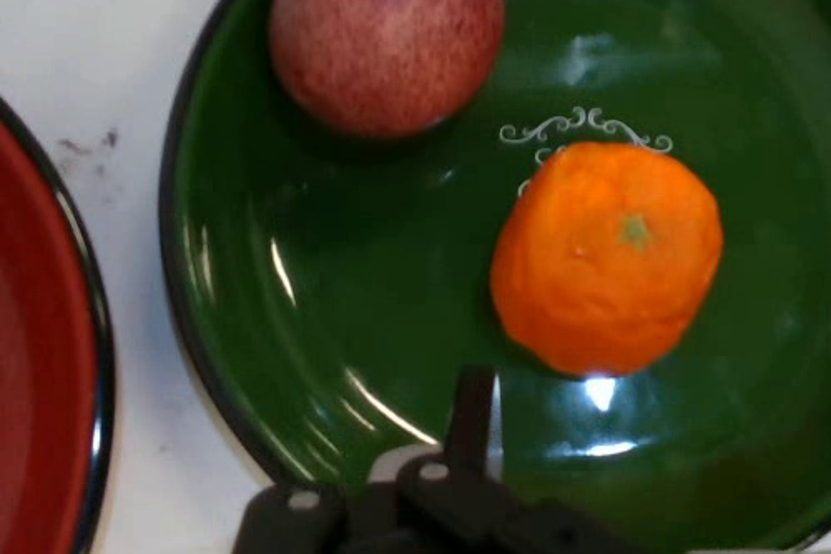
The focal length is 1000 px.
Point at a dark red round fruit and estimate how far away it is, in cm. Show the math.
Position in the image: (386, 19)
Opposite edges: (270, 20), (502, 20)
Apparent span = 502 - 270 = 232 px
True span ≈ 6.3 cm
Depth = focal length · true span / apparent span = 1000 · 6.3 / 232 = 27.2 cm
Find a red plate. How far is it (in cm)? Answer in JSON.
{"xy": [57, 358], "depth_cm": 25.9}
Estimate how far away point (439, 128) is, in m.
0.31
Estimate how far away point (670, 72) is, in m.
0.32
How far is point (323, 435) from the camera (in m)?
0.27
